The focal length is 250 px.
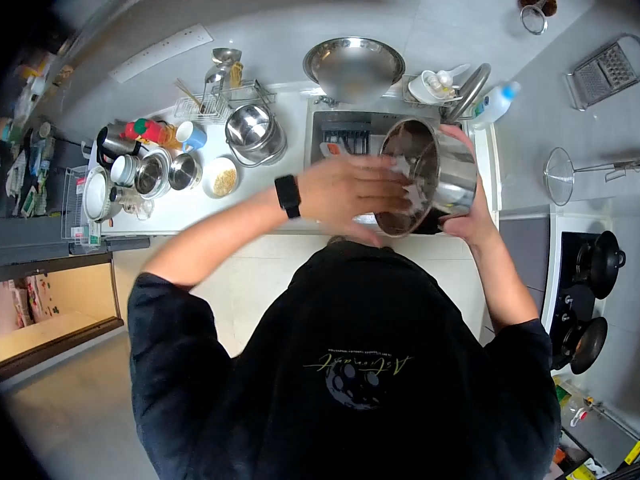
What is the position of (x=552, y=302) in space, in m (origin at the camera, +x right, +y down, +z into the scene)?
(1.010, 0.278, 0.687)

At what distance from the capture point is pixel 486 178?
0.73 metres

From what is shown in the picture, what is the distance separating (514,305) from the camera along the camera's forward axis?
0.28m

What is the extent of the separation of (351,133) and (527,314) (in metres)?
0.88

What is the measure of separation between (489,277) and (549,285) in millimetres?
855

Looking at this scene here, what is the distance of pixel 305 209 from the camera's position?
1.049 ft

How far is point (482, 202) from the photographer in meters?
0.25

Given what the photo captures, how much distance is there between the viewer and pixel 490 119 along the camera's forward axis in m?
0.62

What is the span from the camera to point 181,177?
2.564ft

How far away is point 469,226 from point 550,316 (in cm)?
104.3

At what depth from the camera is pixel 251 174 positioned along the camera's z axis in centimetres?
81.3

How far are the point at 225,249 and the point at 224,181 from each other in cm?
56.2

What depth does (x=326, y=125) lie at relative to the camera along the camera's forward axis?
2.819ft

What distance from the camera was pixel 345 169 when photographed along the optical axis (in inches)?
11.58

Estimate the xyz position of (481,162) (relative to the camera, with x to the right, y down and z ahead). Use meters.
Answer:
(0.590, -0.291, 0.734)

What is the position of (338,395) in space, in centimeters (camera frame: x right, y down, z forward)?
(1.4, 15.1, 20.5)
